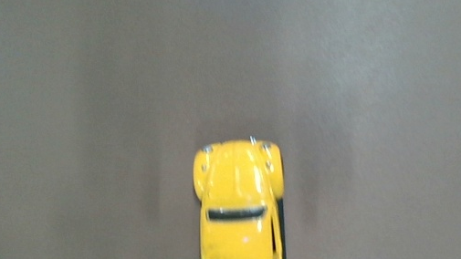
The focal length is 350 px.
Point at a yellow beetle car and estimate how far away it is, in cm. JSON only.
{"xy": [237, 172], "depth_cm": 17.2}
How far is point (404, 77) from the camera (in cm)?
19.3
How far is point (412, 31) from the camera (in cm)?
19.3
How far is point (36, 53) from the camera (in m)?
0.20
